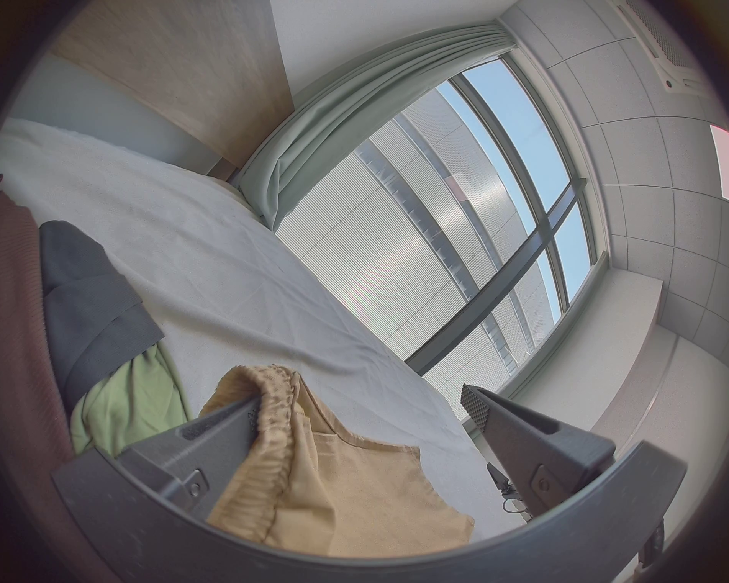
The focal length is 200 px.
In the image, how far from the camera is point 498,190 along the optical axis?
1.180m

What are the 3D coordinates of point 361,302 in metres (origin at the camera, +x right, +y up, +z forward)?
(-0.021, -0.065, 1.176)

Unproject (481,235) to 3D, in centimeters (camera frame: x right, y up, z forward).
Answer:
(82.7, 39.9, 124.6)

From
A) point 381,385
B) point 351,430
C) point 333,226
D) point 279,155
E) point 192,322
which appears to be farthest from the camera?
point 333,226

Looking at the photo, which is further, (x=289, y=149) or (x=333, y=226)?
(x=333, y=226)

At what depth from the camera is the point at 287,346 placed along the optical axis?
31.5 centimetres

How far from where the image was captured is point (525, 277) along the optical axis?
1.324 m

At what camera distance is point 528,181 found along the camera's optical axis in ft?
3.687

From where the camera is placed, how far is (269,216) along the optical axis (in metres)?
0.806

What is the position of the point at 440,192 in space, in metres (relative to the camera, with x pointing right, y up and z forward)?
(0.464, 0.604, 1.093)

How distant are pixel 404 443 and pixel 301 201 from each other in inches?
41.62

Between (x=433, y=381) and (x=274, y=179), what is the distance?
5.295ft

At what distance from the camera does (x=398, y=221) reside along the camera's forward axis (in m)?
1.086

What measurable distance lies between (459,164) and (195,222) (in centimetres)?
139.2

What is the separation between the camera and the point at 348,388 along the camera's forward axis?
1.291 ft

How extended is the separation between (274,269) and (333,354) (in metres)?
0.301

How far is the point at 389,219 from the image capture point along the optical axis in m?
1.069

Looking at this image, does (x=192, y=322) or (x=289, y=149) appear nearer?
(x=192, y=322)

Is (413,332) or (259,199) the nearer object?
(259,199)

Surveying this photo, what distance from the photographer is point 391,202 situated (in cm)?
104.4

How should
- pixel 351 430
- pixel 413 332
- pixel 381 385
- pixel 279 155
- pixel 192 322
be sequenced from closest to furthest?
pixel 192 322, pixel 351 430, pixel 381 385, pixel 279 155, pixel 413 332

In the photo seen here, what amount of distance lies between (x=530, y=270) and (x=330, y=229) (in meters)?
1.578

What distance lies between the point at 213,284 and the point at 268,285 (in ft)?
0.587
